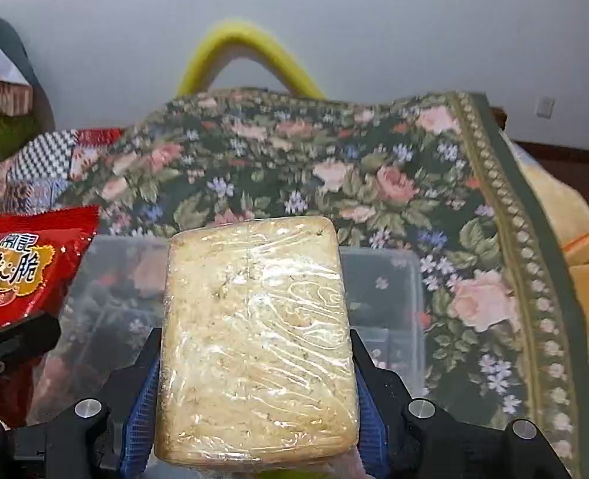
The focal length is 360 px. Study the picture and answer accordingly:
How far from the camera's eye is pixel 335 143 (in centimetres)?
46.0

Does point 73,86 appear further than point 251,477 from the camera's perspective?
Yes

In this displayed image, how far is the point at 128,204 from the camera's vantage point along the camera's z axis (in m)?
0.338

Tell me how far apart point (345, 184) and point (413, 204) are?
7.3 cm

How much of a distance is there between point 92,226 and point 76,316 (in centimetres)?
15.7

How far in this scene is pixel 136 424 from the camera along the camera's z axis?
6.7cm

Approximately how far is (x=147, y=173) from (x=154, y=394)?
33.1 cm

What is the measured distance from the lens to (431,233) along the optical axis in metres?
0.298

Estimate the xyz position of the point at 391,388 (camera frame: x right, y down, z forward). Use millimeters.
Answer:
(25, 37, 84)

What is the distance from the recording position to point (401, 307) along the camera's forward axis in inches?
9.80

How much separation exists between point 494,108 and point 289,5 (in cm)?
77.4

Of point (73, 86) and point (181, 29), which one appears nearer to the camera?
point (181, 29)

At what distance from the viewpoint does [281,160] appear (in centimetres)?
41.6

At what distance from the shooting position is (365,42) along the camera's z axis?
44.57 inches

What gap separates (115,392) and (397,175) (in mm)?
352

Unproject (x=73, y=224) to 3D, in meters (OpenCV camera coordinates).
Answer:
(-0.110, -0.008, 0.159)

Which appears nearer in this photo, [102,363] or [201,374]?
[201,374]

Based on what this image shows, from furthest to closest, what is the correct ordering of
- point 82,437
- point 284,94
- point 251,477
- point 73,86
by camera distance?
point 73,86 → point 284,94 → point 251,477 → point 82,437

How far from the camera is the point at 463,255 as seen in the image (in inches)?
10.95

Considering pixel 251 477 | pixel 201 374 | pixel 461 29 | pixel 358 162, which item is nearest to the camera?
pixel 201 374

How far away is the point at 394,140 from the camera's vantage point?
1.370 ft

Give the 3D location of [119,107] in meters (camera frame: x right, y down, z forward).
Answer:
(-0.706, -0.557, 1.314)

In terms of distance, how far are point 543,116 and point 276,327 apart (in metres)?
1.674
